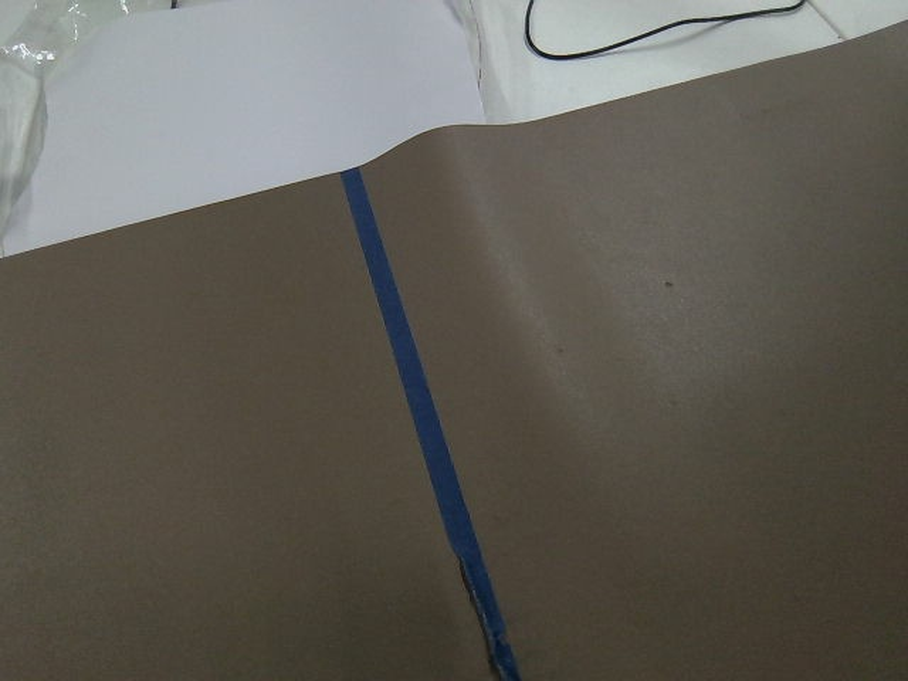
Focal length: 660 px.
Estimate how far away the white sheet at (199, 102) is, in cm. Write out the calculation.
Physical size: about 33.4 cm
Endpoints: (45, 142), (463, 35)
Apparent size = sqrt((463 - 45)^2 + (142 - 35)^2) = 431 px
Distance = focal length * physical size / apparent size = 660 * 33.4 / 431 = 51.1 cm
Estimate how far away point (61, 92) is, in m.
0.529
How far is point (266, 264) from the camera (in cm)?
31.4
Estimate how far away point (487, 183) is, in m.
0.330
